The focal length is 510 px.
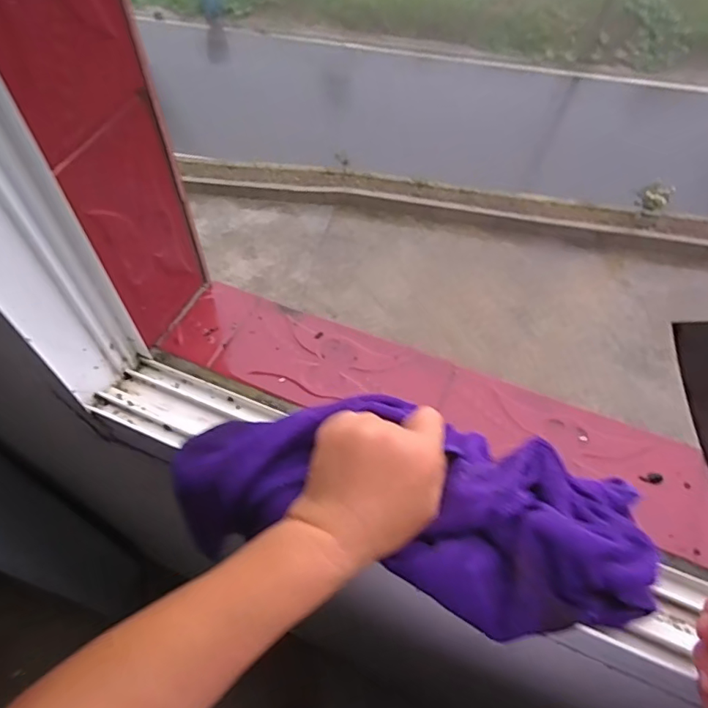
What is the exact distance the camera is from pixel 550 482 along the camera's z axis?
0.34m

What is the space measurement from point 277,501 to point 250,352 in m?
0.17

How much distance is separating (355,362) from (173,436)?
0.17m

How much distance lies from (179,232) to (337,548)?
12.09 inches

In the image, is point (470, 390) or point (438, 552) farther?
point (470, 390)

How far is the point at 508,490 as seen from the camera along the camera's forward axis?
0.33 metres

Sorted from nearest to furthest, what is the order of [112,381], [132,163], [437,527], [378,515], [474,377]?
1. [378,515]
2. [437,527]
3. [132,163]
4. [112,381]
5. [474,377]

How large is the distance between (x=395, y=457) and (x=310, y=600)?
98 millimetres

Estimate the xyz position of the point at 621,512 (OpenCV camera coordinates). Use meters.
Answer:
(0.175, 0.107, 0.349)

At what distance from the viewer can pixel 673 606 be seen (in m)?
0.35

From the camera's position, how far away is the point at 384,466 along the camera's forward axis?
0.31 metres

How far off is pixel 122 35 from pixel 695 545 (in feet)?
1.69

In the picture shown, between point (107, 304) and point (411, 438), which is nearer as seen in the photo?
point (411, 438)

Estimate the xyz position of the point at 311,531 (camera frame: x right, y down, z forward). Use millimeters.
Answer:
(-26, 107, 294)

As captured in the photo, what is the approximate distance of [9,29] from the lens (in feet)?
0.84

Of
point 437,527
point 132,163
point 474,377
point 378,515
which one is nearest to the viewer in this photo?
point 378,515

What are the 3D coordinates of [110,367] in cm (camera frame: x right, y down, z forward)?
(-20.7, 1.2, 41.4)

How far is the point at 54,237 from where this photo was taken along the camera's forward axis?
1.062ft

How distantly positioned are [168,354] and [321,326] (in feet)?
0.48

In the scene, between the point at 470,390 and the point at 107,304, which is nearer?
the point at 107,304

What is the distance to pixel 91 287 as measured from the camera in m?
0.37

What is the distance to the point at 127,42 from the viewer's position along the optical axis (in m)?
0.33

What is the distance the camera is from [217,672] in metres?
0.26
